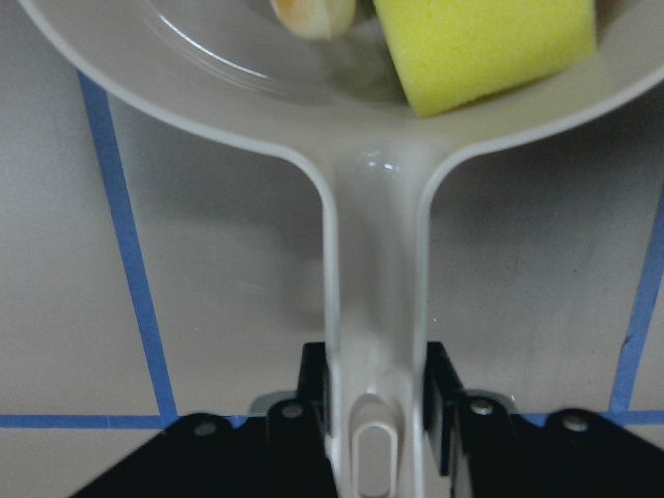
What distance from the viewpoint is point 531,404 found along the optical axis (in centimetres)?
25.1

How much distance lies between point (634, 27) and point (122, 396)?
0.276 m

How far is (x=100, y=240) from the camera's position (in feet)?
0.720

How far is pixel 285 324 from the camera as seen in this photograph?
23.5 centimetres

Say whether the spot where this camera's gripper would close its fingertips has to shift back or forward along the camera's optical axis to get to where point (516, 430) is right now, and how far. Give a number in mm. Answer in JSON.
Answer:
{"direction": "back", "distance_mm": 57}

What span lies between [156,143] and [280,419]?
0.140m

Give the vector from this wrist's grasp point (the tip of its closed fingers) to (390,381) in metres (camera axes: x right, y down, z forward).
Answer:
(0.005, 0.006, 0.004)

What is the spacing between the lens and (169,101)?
14.8cm

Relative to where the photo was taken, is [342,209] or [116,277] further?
[116,277]

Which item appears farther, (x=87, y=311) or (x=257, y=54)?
(x=87, y=311)

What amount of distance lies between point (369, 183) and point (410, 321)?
4.7cm

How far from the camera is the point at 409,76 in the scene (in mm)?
161

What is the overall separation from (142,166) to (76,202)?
36 millimetres

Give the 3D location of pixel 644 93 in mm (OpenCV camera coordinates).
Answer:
(119, -60, 188)

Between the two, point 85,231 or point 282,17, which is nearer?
point 282,17

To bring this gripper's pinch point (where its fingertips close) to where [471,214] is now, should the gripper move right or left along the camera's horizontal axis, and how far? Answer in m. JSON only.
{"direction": "right", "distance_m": 0.045}

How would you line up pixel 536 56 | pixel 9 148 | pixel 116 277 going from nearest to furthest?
pixel 536 56 → pixel 9 148 → pixel 116 277

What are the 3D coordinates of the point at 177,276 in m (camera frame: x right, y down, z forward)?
(-0.076, 0.013, 0.226)

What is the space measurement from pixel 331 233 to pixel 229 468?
0.073m

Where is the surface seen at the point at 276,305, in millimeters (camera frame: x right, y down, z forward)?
(-30, 27, 231)

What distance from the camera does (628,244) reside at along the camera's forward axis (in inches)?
8.41

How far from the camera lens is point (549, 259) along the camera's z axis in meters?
0.218

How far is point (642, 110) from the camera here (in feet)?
0.625

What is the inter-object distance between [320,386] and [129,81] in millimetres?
105

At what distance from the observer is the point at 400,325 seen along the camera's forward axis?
0.160 m

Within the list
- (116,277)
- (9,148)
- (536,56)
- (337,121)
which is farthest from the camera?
(116,277)

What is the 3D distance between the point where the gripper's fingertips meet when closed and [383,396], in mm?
13
